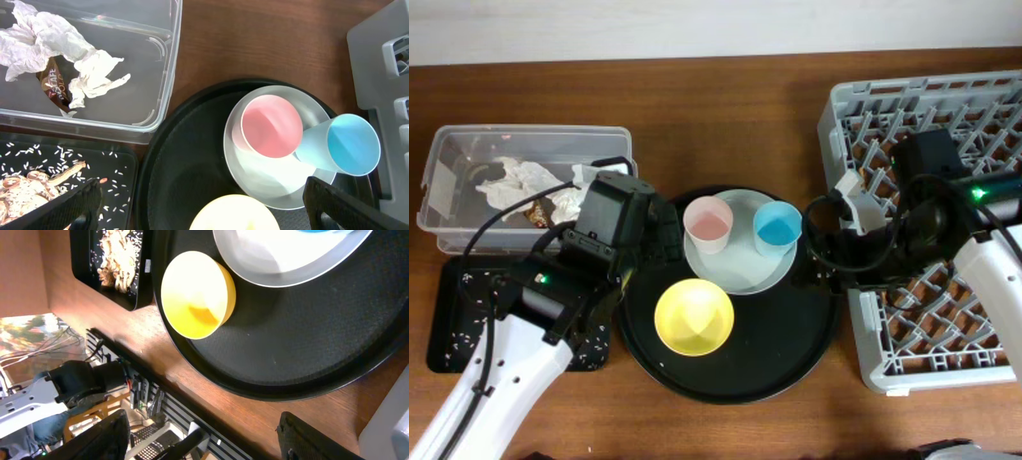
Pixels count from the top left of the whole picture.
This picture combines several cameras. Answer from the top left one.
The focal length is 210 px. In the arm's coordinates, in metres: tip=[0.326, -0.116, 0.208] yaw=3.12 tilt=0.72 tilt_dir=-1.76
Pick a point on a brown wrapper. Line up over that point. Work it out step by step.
Brown wrapper: pixel (55, 86)
Where the gripper would land: (181, 175)
Offset right in the image: about -0.172 m
Offset up in the image: about 0.111 m
Image right, in the arm's axes = (cos(yaw), sin(yaw)) = (cos(3.12), sin(3.12)) = (-1.000, 0.022)
Image up, in the arm's axes = (-sin(yaw), cos(yaw)) = (-0.022, -1.000)
Move = offset right * image right + offset up * image up = -0.172 * (-1.000, 0.022) + 0.111 * (-0.022, -1.000) = (0.170, -0.115) m
New position = tip + move = (0.326, -0.116) + (0.170, -0.115) = (0.496, -0.231) m
Distance to move = sqrt(0.170^2 + (-0.115)^2) = 0.205 m
Lined up already (within 0.02 m)? 0.205 >= 0.02, so no
